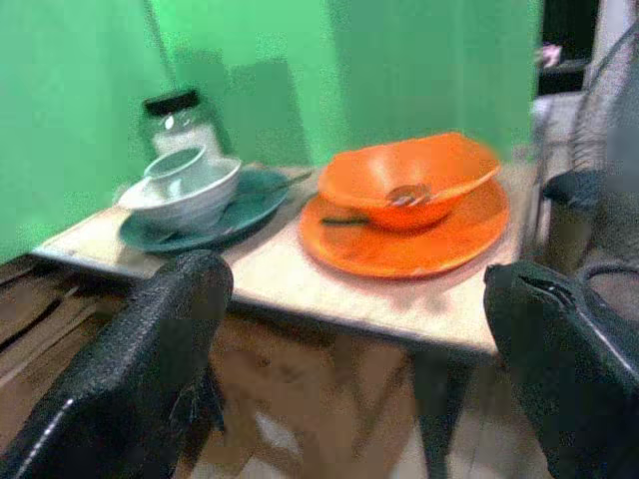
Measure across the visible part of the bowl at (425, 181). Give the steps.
True size ≈ 15.9 cm
Edge pixels: (327, 199), (498, 168)
Apparent size = sqrt((498 - 327)^2 + (199 - 168)^2) = 174 px
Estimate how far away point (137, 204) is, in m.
0.479
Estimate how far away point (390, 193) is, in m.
0.466
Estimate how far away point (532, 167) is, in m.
0.483
